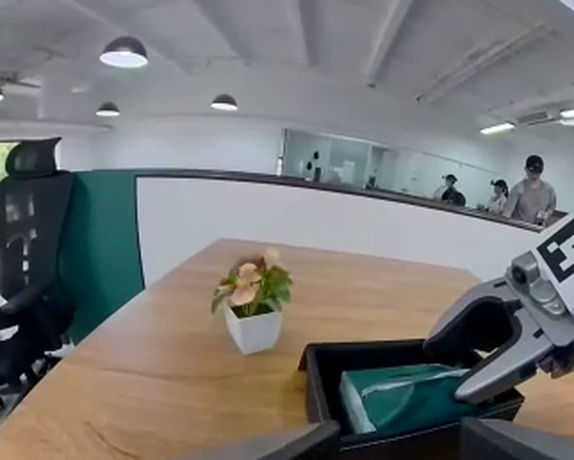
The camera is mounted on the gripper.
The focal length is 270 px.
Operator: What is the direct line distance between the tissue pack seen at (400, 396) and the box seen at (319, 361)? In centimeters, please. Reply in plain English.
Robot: In the real scene, the tissue pack seen at (400, 396) and the box seen at (319, 361) are separated by 9.4cm, point to point.
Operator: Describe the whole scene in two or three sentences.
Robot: A robotic gripper reaches into a black open box on a wooden table, near a small potted plant with peach-coloured flowers. Behind the table is a low partition, with a black office chair to the left. Several people wearing dark caps are in the background of a bright room with hanging lamps.
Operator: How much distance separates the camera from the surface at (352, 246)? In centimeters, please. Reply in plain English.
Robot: The camera sees the surface at (352, 246) at a depth of 104.3cm.
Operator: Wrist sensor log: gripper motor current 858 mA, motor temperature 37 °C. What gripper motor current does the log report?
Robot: 858 mA
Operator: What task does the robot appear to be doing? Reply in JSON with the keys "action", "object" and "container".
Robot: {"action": "placing or removing", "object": "green package", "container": "black open box"}
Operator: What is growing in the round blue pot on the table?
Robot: The pot is white and square-topped; it holds peach-coloured flowers.
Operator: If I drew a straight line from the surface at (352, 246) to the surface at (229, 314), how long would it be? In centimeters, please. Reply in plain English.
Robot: The surface at (352, 246) and the surface at (229, 314) sit about 72.0cm from each other.
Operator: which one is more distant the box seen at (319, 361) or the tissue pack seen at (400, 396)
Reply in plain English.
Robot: Of the box seen at (319, 361) and the tissue pack seen at (400, 396), the one with the larger depth is the box.
